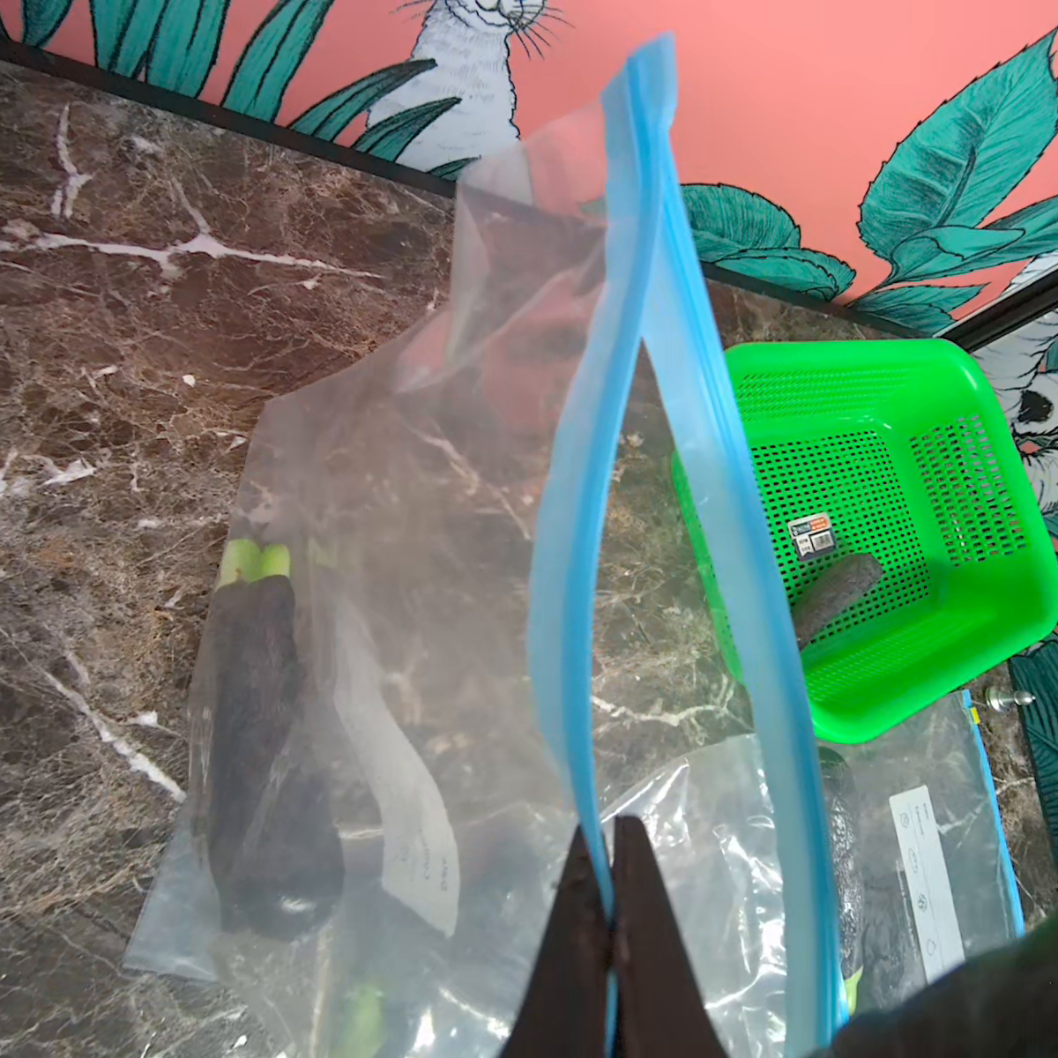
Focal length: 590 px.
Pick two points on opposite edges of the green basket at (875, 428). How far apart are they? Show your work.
True span ≈ 27.9 cm
Edges: (863, 341), (947, 692)
Apparent span = sqrt((947 - 863)^2 + (692 - 341)^2) = 361 px
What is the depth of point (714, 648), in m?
0.466
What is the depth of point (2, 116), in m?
0.329
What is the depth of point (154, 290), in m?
0.343
